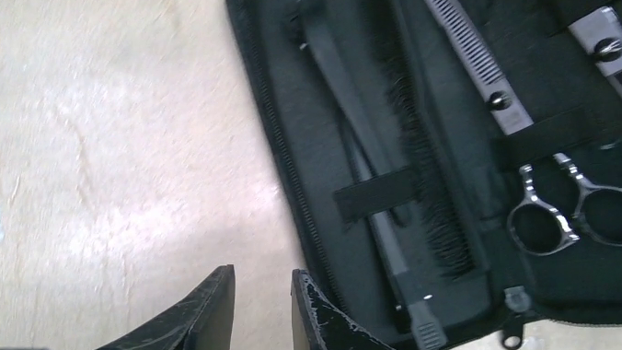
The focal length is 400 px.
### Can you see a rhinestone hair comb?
No.

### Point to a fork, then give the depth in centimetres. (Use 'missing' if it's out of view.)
missing

